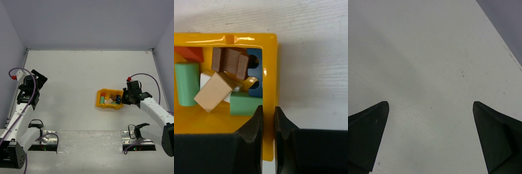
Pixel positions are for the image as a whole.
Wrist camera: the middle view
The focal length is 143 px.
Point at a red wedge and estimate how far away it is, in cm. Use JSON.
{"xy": [188, 53], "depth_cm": 18.1}
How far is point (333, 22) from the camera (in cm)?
15.0
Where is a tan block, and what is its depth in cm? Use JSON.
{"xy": [213, 91], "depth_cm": 18.8}
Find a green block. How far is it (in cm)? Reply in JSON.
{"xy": [243, 103], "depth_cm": 18.6}
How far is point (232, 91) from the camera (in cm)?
19.4
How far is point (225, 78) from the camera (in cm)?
18.4
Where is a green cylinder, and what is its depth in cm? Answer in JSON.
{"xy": [186, 83], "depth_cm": 18.7}
